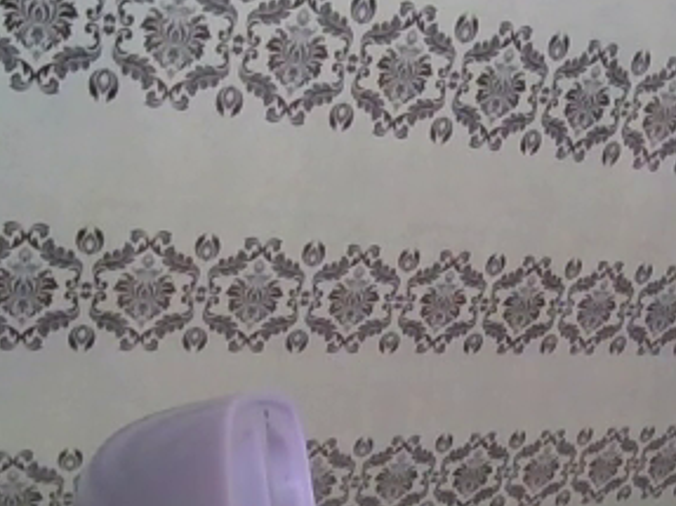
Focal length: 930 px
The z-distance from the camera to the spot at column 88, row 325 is 499 millimeters.
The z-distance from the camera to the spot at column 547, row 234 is 575 millimeters.
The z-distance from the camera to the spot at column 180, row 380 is 531 millimeters.
